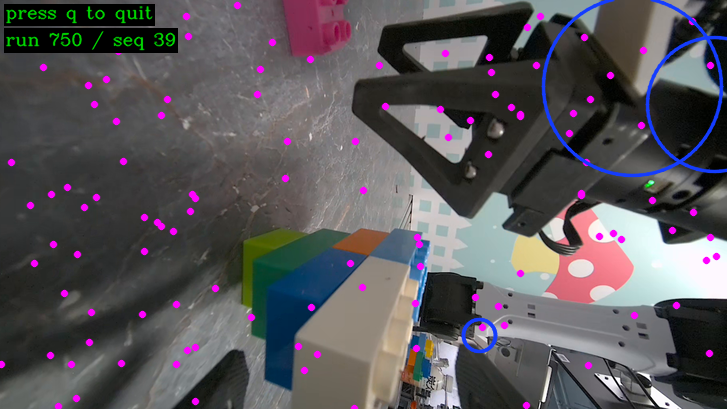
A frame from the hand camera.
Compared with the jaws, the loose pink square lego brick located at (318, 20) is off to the left.
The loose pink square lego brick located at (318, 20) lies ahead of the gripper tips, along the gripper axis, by 10 cm.
